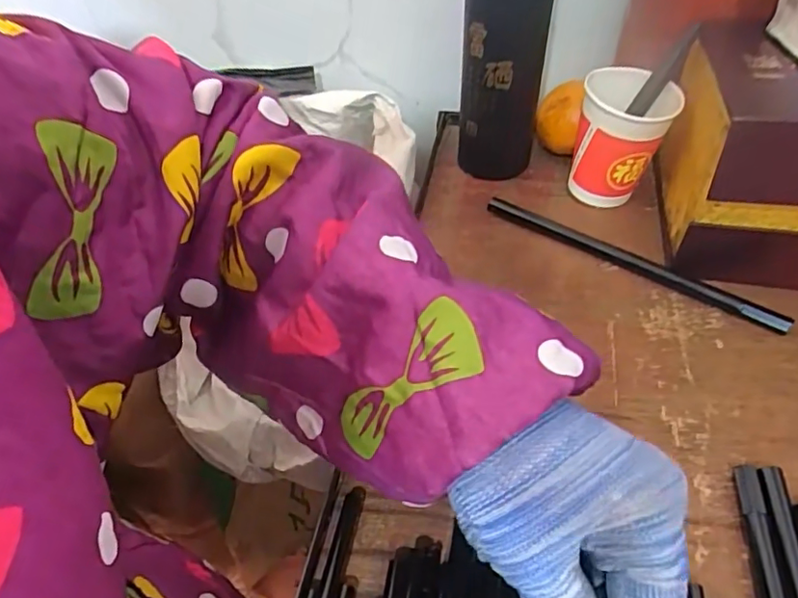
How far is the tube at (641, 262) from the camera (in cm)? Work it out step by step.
Edge pixels: (489, 202), (791, 329)
True span ~ 24.6 cm
Apparent span = sqrt((791 - 489)**2 + (329 - 202)**2) = 328 px
Focal length ~ 560 px
Depth = focal length * true span / apparent span = 560 * 24.6 / 328 = 42.0 cm
